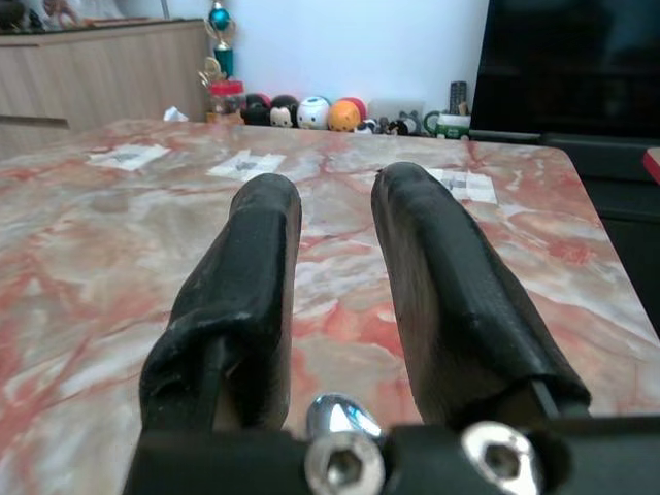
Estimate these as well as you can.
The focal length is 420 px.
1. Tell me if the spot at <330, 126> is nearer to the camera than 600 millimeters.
no
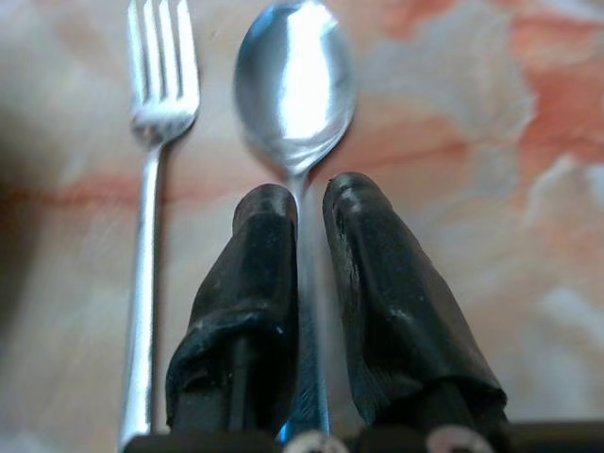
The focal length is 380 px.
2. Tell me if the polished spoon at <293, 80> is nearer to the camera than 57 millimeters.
no
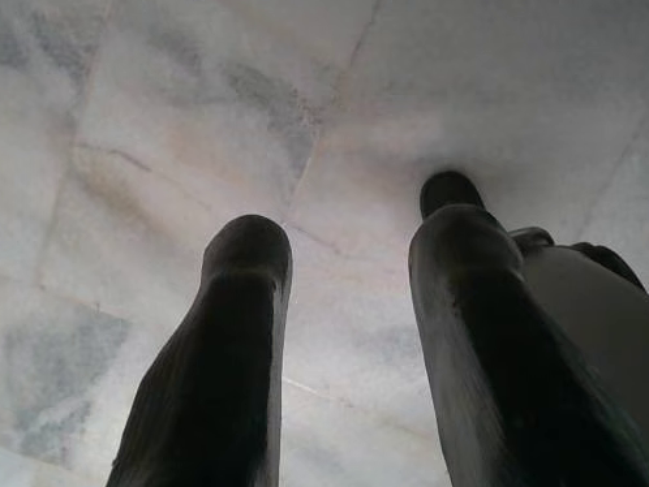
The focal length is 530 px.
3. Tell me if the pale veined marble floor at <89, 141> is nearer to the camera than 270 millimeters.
no
